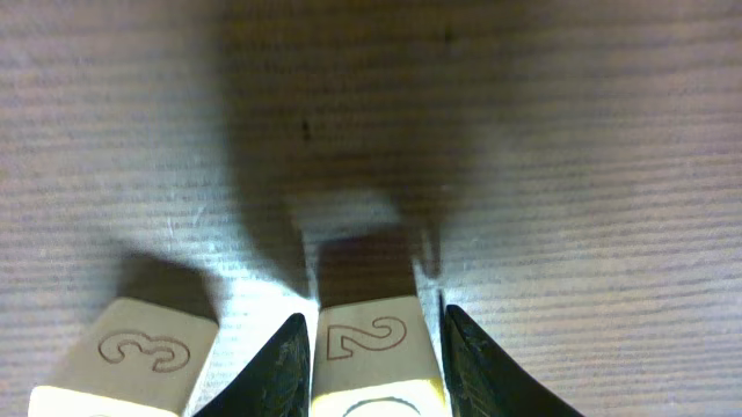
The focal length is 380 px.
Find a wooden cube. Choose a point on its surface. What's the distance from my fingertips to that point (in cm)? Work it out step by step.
Where the fingertips would meet: pixel (366, 344), depth ≈ 9.5 cm
Wooden cube: pixel (377, 372), depth ≈ 8.3 cm
Ahead = object depth − fingertip depth = 8.3 − 9.5 = -1.2 cm
Right of the fingertips ≈ 0.2 cm
Down from the fingertips ≈ 0.2 cm
Distance = √(ahead² + right² + down²) = √((-1.2)² + 0.2² + 0.2²) = 1.2 cm
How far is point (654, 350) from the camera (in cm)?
12.2
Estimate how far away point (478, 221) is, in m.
0.101
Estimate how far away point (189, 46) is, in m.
0.082
